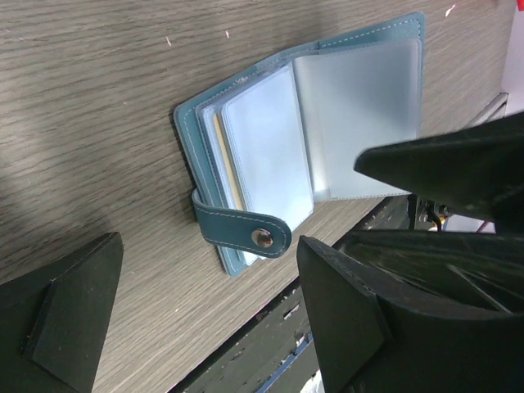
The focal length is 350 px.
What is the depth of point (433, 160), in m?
0.157
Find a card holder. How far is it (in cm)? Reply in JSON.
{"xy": [278, 127], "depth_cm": 18.9}
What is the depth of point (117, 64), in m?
0.136
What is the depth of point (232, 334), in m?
0.225
